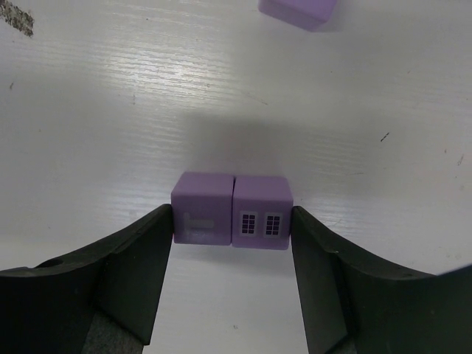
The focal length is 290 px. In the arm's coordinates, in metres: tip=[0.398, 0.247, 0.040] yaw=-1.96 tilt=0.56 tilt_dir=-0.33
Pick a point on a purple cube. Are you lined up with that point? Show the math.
Purple cube: pixel (262, 199)
Spot straight below the gripper: (231, 212)
Error right in the picture ≈ 0.016 m
Error up in the picture ≈ 0.011 m
Picture right, in the arm's axes = (cos(yaw), sin(yaw)) = (cos(-1.96), sin(-1.96)) = (-0.379, -0.925)
Picture up, in the arm's axes = (-sin(yaw), cos(yaw)) = (0.925, -0.379)
Move = error right * picture right + error up * picture up = 0.016 * (-0.379, -0.925) + 0.011 * (0.925, -0.379) = (0.004, -0.019) m
New position = tip + move = (0.398, 0.247) + (0.004, -0.019) = (0.402, 0.228) m
Length of the move = sqrt(0.004^2 + (-0.019)^2) = 0.019 m
Lined up (within 0.02 m)? 0.019 < 0.02, so yes
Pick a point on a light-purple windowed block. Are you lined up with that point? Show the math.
Light-purple windowed block: pixel (304, 14)
Spot straight below the gripper: (231, 212)
Error right in the picture ≈ 0.031 m
Error up in the picture ≈ 0.091 m
Picture right, in the arm's axes = (cos(yaw), sin(yaw)) = (cos(-1.96), sin(-1.96)) = (-0.379, -0.925)
Picture up, in the arm's axes = (-sin(yaw), cos(yaw)) = (0.925, -0.379)
Move = error right * picture right + error up * picture up = 0.031 * (-0.379, -0.925) + 0.091 * (0.925, -0.379) = (0.072, -0.063) m
New position = tip + move = (0.398, 0.247) + (0.072, -0.063) = (0.470, 0.184) m
Length of the move = sqrt(0.072^2 + (-0.063)^2) = 0.096 m
Lined up (within 0.02 m)? 0.096 >= 0.02, so no
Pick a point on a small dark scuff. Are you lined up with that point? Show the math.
Small dark scuff: pixel (20, 20)
Spot straight below the gripper: (231, 212)
Error right in the picture ≈ -0.105 m
Error up in the picture ≈ 0.093 m
Picture right, in the arm's axes = (cos(yaw), sin(yaw)) = (cos(-1.96), sin(-1.96)) = (-0.379, -0.925)
Picture up, in the arm's axes = (-sin(yaw), cos(yaw)) = (0.925, -0.379)
Move = error right * picture right + error up * picture up = -0.105 * (-0.379, -0.925) + 0.093 * (0.925, -0.379) = (0.126, 0.062) m
New position = tip + move = (0.398, 0.247) + (0.126, 0.062) = (0.524, 0.309) m
Length of the move = sqrt(0.126^2 + 0.062^2) = 0.140 m
Lined up (within 0.02 m)? 0.140 >= 0.02, so no
